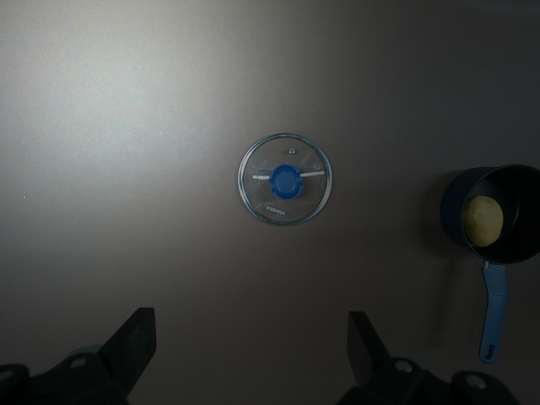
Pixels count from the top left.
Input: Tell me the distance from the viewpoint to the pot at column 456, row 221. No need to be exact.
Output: 556mm
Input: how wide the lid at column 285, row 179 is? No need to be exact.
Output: 174mm
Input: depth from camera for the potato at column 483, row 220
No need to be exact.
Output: 555mm
